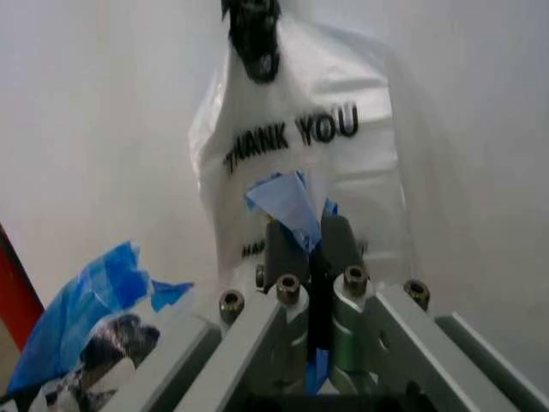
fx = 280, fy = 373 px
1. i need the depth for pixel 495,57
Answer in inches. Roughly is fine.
about 13 in
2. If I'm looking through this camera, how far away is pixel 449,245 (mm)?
about 418 mm
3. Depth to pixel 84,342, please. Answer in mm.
about 232 mm
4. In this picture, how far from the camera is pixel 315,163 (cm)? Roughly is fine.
about 40 cm
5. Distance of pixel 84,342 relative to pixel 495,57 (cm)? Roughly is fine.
about 50 cm
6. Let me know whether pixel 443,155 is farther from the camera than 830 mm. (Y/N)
N
